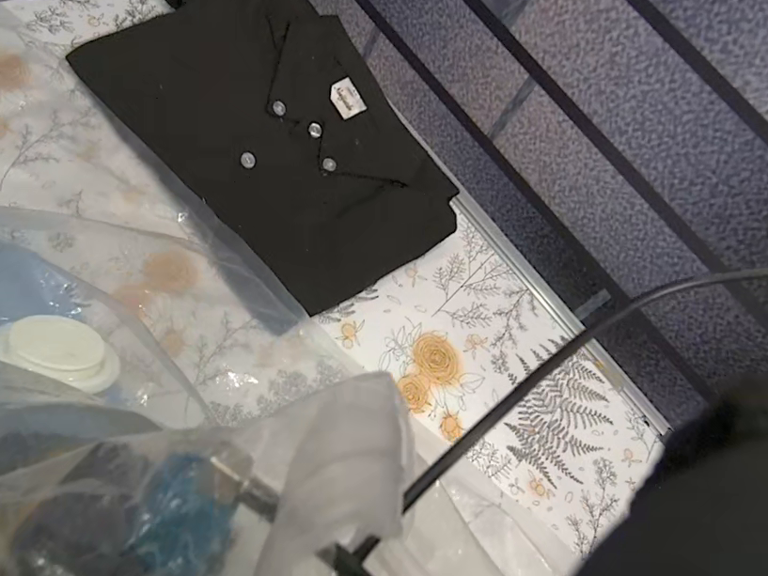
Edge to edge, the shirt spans eleven inches.
